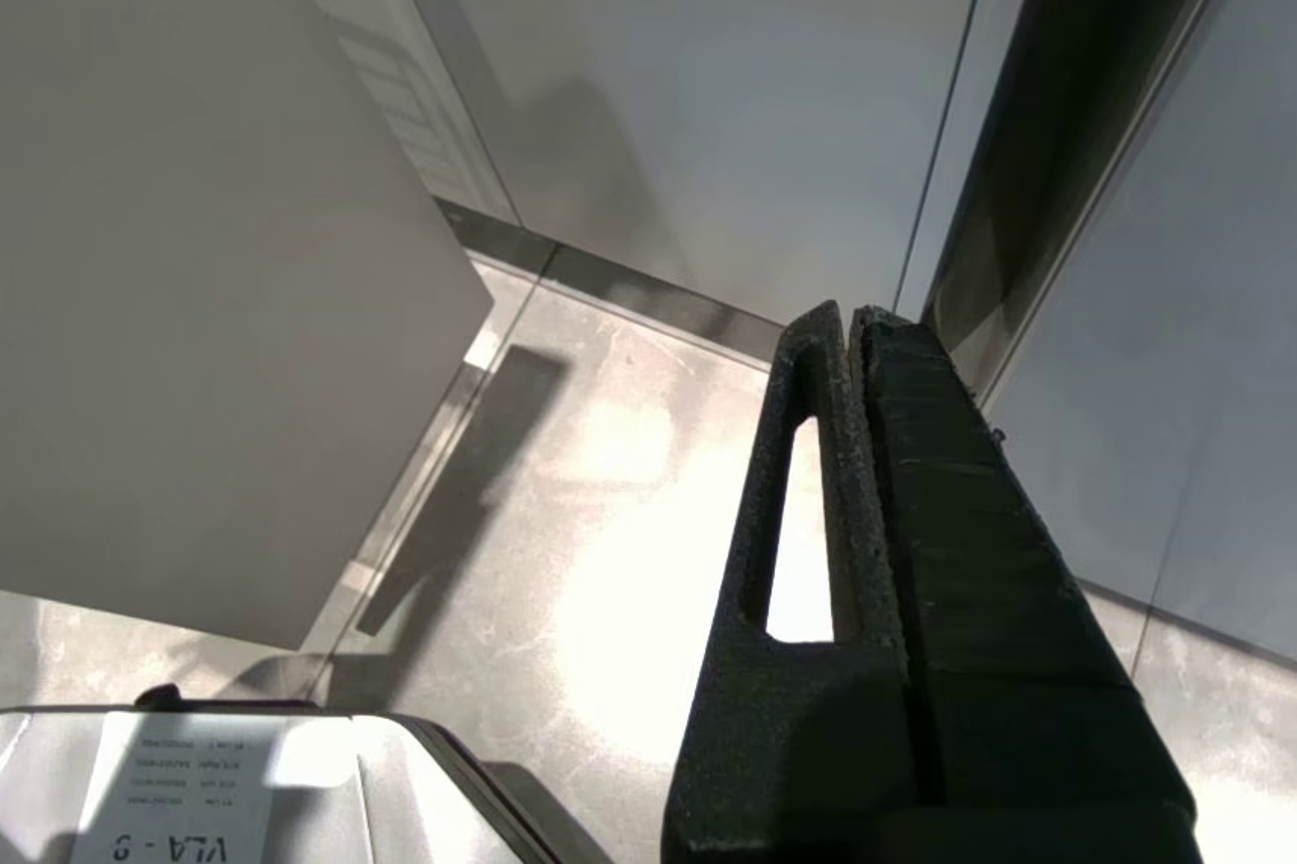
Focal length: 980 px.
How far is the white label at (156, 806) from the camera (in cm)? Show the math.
Real size: about 10.2 cm
Edges: (86, 805), (270, 810)
Size in the image = sqrt((270 - 86)^2 + (810 - 805)^2) = 184 px
Depth = focal length * real size / size in the image = 980 * 10.2 / 184 = 54.3 cm
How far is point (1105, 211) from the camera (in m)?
0.357
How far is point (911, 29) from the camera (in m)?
0.432
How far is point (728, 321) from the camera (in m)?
0.911
